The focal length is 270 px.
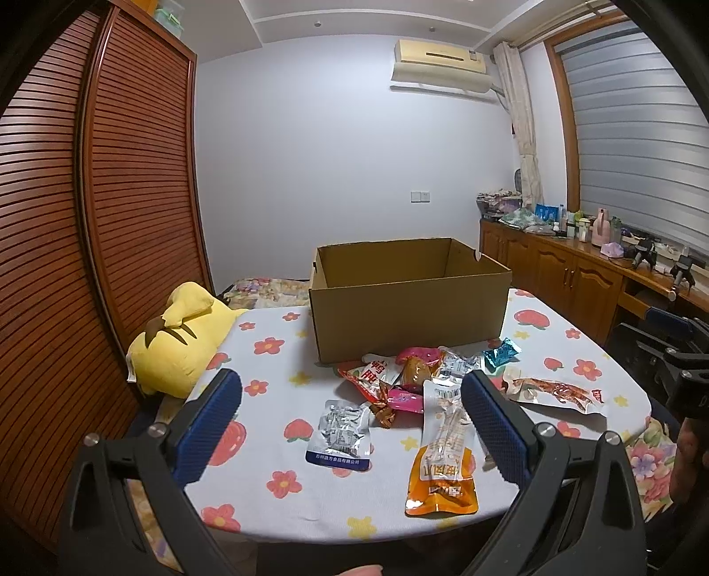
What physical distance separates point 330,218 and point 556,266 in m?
1.723

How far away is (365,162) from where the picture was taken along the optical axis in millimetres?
2017

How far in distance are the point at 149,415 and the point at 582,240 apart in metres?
2.306

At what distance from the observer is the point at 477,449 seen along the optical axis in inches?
9.12

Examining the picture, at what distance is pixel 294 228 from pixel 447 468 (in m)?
2.172

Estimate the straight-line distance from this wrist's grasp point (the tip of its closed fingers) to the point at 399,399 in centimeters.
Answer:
18.3

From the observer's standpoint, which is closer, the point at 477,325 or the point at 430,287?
the point at 430,287

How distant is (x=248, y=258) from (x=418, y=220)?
4.941 ft

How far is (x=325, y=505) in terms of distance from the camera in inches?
7.59

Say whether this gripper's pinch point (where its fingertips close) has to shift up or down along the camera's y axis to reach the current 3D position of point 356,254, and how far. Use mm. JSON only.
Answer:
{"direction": "up", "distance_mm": 118}

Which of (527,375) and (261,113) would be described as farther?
(261,113)

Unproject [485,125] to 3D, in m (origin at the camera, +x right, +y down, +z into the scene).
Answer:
(1.210, -1.535, 1.916)

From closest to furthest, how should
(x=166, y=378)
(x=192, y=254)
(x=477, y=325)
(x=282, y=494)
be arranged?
1. (x=282, y=494)
2. (x=477, y=325)
3. (x=166, y=378)
4. (x=192, y=254)

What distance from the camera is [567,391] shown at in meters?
0.253

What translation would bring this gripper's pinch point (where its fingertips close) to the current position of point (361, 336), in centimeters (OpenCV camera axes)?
(1.2, 2.5, 25.3)

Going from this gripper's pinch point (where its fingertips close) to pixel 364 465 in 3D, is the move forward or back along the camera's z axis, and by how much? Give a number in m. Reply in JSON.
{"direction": "forward", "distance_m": 0.103}

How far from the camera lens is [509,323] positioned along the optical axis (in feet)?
1.490

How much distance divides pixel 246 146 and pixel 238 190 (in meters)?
0.380

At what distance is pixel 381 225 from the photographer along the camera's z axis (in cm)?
222.6

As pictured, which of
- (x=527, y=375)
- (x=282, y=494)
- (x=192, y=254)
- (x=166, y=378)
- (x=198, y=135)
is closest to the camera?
(x=282, y=494)

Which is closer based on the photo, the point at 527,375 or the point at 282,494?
the point at 282,494

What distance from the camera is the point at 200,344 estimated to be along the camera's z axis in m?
0.630

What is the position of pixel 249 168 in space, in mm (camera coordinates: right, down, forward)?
(-851, -1031, 1947)

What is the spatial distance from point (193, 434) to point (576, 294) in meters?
1.717

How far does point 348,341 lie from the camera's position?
0.386 meters

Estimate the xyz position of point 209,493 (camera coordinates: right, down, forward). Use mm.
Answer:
(-146, 203, 191)

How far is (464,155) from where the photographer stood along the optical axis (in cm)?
202.2
